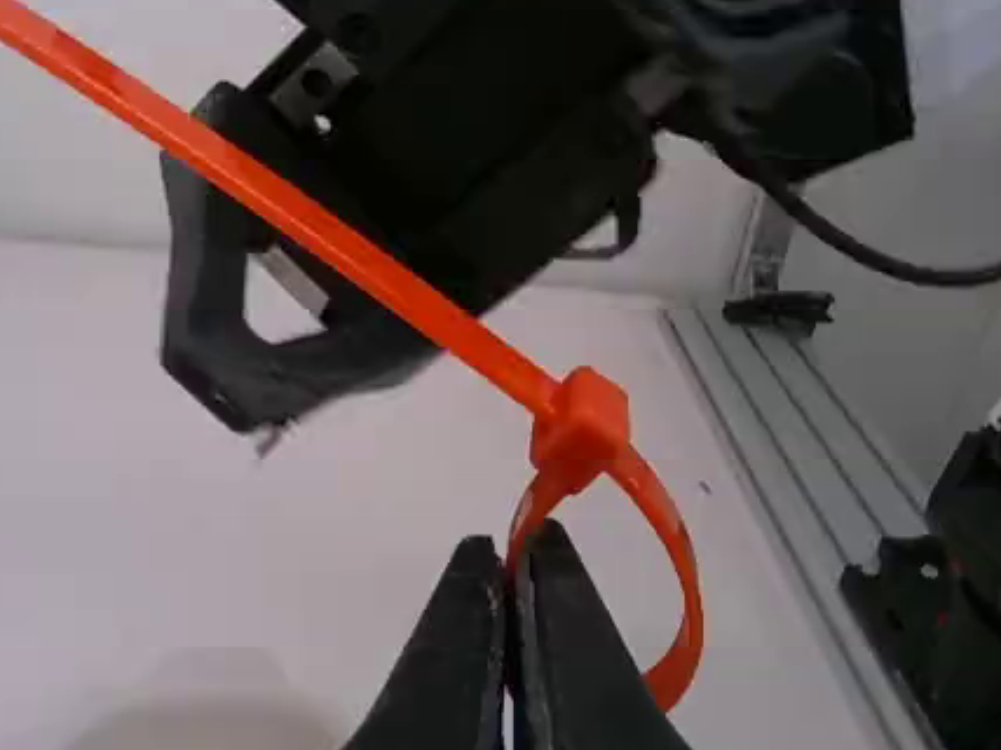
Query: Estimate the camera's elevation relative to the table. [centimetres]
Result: 41.5 centimetres.
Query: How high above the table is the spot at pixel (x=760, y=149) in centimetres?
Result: 34.9 centimetres.
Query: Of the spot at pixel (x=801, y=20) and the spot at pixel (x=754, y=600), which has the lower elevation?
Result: The spot at pixel (x=754, y=600).
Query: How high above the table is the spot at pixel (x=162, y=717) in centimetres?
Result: 3.3 centimetres.
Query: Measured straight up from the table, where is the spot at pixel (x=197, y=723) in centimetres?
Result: 2.8 centimetres.
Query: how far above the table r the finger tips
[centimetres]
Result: 34.6 centimetres.
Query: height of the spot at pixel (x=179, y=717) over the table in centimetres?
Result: 3.2 centimetres.
